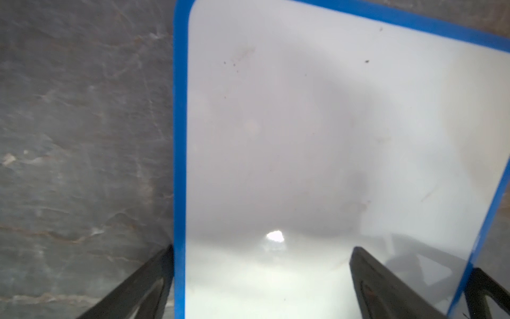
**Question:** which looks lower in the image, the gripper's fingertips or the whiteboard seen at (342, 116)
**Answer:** The gripper's fingertips

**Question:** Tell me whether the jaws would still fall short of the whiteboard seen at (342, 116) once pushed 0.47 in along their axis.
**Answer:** Yes

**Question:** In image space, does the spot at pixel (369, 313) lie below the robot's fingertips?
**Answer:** Yes

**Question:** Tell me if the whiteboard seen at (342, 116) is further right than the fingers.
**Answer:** Yes

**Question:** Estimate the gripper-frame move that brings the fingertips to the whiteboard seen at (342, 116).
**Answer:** Right: 1.7 in, up: 2.5 in, forward: 1.0 in

